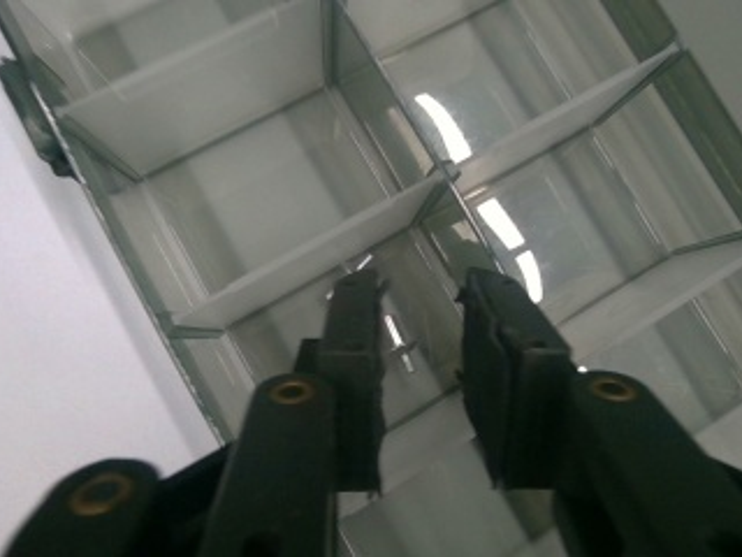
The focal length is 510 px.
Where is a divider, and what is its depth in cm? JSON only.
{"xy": [386, 219], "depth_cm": 11.4}
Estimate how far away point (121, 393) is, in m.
0.136
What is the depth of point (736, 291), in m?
0.153
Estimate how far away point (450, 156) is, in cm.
15.1
